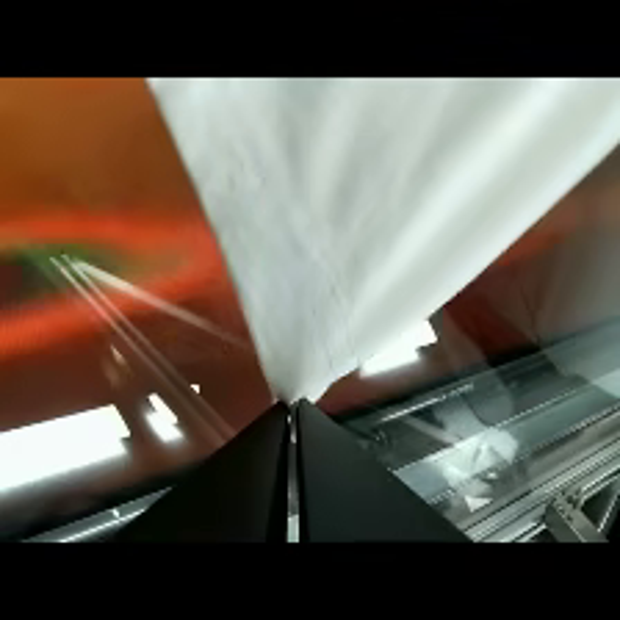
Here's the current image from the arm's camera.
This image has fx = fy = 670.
Query: nearer the camera? the spot at (488,413) or the spot at (574,477)
Result: spot at (488,413)
Query: I want to know how far the spot at (610,441) is from the camera. Measure in m.
Result: 0.548
Query: In this picture, how far from the camera is the spot at (48,516) (m)?
Result: 0.253
Query: How far away does the spot at (502,292) sit from the point where this was shot (m)?
Result: 0.376
